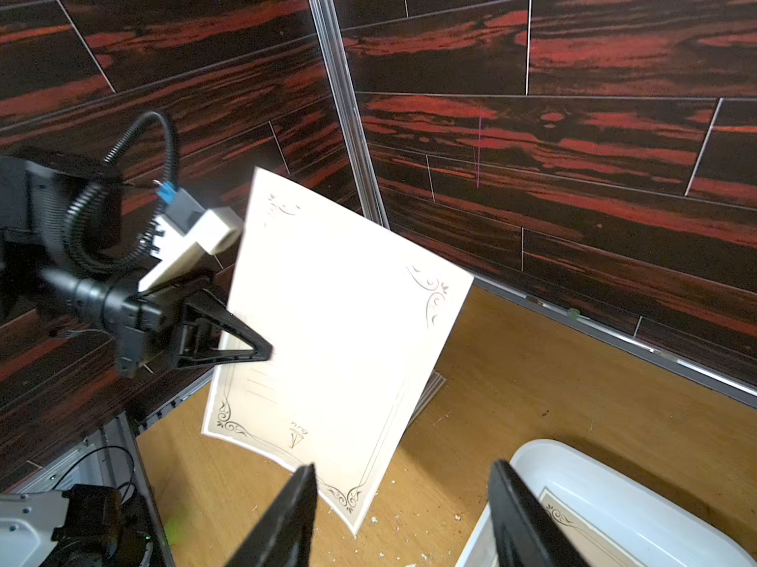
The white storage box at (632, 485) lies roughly 42 cm from the fingertips.
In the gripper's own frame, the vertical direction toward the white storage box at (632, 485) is down.
